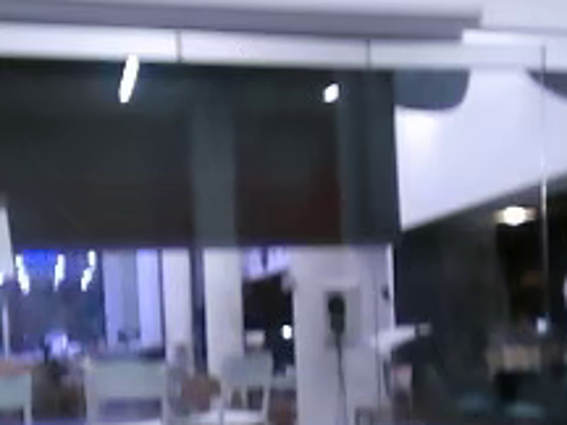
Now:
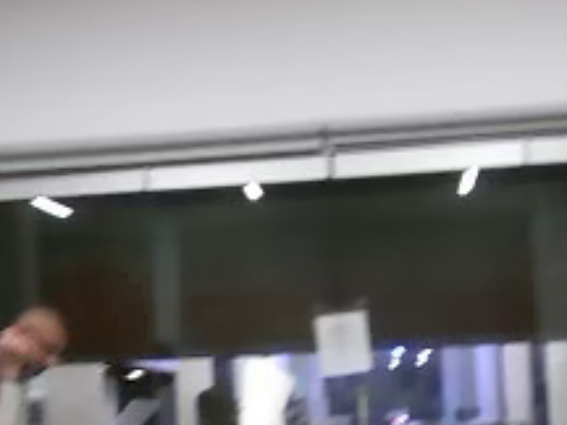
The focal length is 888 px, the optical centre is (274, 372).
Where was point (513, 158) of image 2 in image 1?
[166, 52]
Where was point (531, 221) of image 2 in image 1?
[188, 127]
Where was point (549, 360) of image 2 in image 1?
[208, 284]
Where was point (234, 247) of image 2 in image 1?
out of view
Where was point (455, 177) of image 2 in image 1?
[110, 67]
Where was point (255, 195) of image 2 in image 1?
out of view
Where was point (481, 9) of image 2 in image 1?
out of view
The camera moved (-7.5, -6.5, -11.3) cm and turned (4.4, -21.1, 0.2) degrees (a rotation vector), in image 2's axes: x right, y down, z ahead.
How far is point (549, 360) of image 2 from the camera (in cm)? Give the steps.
Same point in image 1: (208, 284)
Lens distortion: small
Without the rotation = (208, 284) rotated by (-4.4, 21.1, -0.2) degrees = (542, 351)
Parallax in y = 351 - 360 = -9 px, too small to triangulate
Estimated depth ≈ 302.7 cm
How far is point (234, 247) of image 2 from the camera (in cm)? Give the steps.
Same point in image 1: out of view, so can't triangulate
Estimated depth ≈ 306.4 cm
